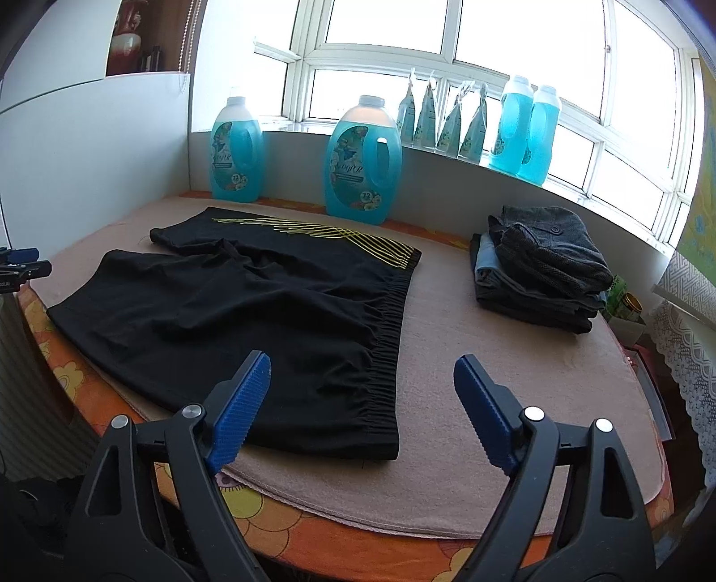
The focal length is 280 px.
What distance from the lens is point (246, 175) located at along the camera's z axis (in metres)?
0.620

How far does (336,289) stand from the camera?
1.121 ft

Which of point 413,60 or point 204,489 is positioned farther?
point 413,60

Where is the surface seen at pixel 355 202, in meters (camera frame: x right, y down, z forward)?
(-0.008, -0.175, 0.580)

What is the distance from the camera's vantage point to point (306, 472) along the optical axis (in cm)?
17.0

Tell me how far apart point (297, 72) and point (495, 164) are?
1.139 meters

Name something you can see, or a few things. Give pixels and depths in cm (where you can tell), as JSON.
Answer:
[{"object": "orange floral cloth", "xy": [402, 541]}, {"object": "shorts", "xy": [251, 314], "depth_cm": 27.5}]

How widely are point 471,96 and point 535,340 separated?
64.2 cm

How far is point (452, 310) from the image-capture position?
37.3 centimetres

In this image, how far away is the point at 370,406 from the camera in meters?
0.216

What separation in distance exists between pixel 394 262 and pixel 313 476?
34.2 centimetres

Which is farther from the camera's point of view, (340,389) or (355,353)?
(355,353)

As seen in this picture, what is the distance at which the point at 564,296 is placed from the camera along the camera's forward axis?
341 millimetres

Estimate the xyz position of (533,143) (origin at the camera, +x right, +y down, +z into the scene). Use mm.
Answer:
(438, -353, 526)

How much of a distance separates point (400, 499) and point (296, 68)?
1.612 meters

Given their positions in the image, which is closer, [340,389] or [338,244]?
[340,389]

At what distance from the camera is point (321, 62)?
1.065 metres

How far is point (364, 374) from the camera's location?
0.245 m
